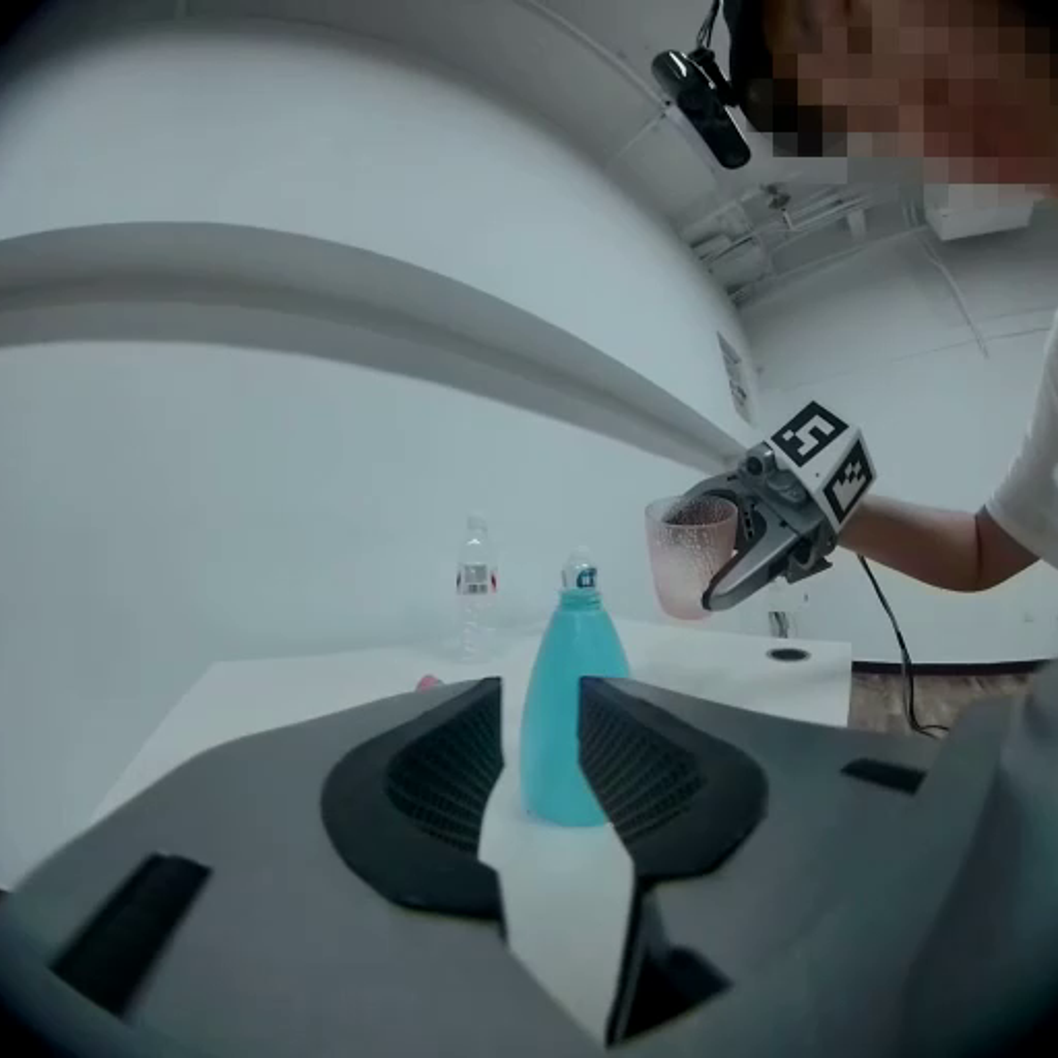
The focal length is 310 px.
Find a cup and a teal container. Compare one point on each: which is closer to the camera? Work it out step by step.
Cup: pixel (691, 534), depth ≈ 22.0 cm
Teal container: pixel (581, 645), depth ≈ 17.2 cm
Comparison: 17.2 < 22.0
Closer to the camera: teal container
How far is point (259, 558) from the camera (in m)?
0.43
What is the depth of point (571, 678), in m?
0.17
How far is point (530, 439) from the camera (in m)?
0.81
